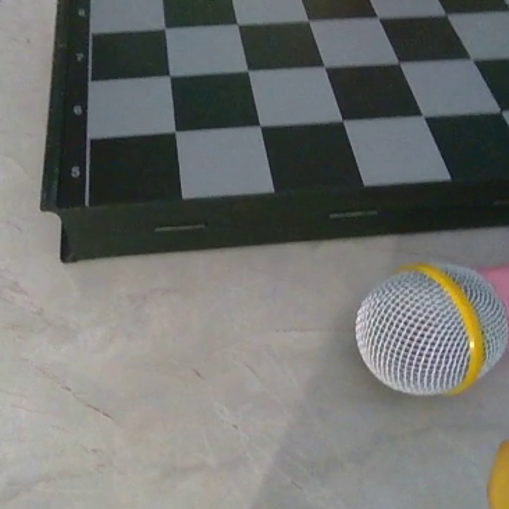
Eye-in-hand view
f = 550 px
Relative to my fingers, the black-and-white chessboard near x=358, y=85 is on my right.
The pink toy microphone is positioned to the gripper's right.
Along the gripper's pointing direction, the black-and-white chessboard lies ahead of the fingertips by 8.5 inches.
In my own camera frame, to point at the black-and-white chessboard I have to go up.
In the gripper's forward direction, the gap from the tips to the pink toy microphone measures 3.8 inches.
